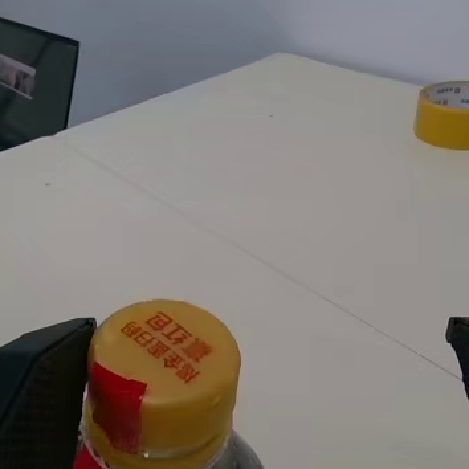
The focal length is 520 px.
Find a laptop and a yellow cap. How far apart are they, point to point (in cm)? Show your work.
Laptop: at (31, 69), depth ≈ 90.2 cm
Yellow cap: at (163, 358), depth ≈ 8.9 cm
Difference in the image plane ≈ 50.6 cm
Depth difference = 90.2 − 8.9 = 81.3 cm
Total distance = √(difference in the image plane² + depth difference²) = √(50.6² + 81.3²) = 95.8 cm
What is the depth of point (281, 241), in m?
0.433
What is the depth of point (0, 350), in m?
0.078
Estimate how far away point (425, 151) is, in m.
0.541
